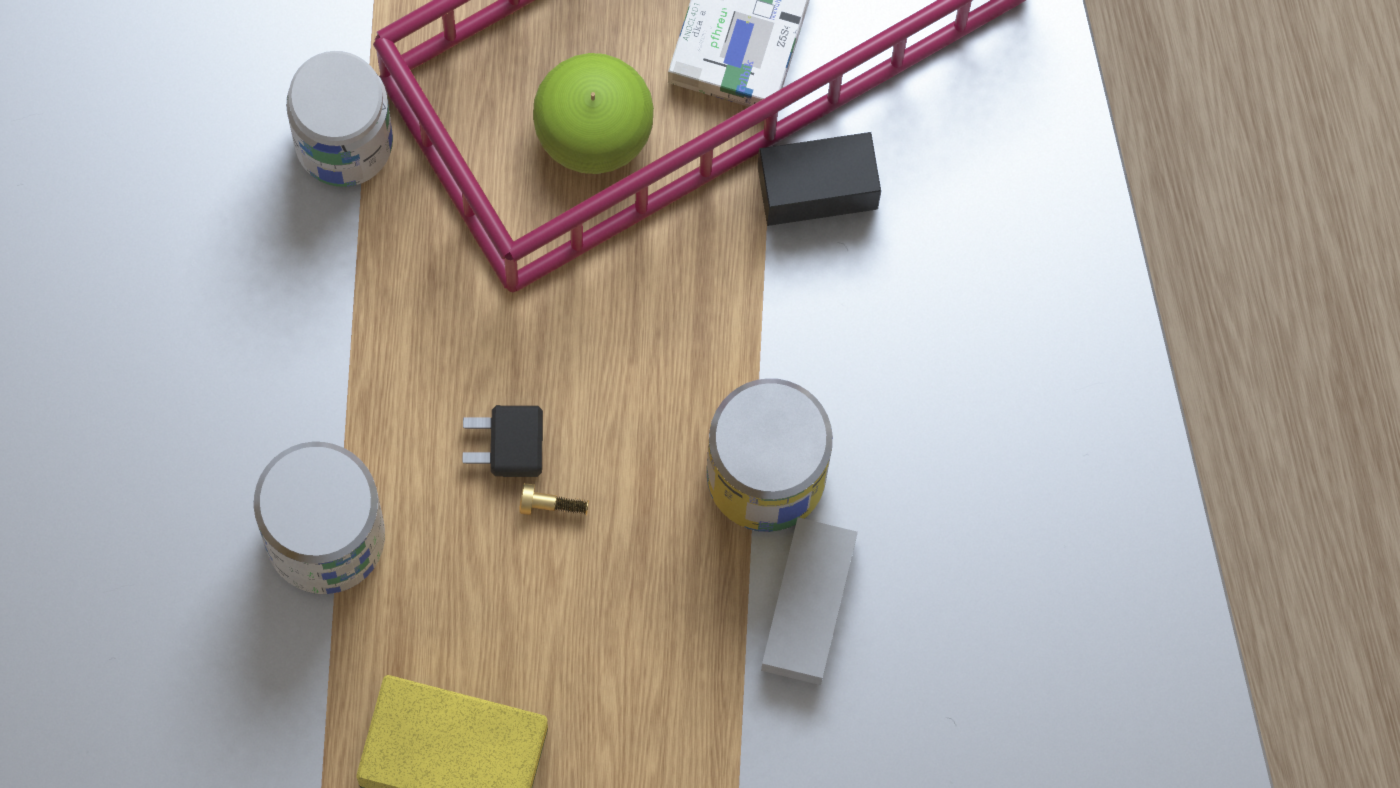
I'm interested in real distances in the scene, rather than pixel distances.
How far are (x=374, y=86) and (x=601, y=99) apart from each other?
14.3cm

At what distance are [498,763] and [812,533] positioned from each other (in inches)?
9.38

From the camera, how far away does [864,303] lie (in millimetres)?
3357

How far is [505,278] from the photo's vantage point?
3343 mm

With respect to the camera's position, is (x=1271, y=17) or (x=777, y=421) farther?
(x=1271, y=17)

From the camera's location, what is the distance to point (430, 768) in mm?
3256

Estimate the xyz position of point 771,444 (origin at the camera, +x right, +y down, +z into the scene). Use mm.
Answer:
(43, 30, 3224)

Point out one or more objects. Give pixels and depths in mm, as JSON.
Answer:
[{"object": "jar", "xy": [339, 118], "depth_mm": 3266}, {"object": "bolt", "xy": [548, 502], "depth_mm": 3312}]

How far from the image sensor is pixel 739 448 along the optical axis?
3.223 m

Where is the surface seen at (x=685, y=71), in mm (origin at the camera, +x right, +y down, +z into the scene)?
(-9, -200, 3359)

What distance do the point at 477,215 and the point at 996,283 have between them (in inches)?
13.10

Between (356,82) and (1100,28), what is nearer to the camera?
(356,82)

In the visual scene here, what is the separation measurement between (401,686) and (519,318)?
249mm

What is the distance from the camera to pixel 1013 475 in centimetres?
333.5

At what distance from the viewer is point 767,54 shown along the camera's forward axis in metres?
3.362

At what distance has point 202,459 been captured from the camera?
10.923 ft

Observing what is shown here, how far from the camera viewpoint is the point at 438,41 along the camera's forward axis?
337.5 centimetres
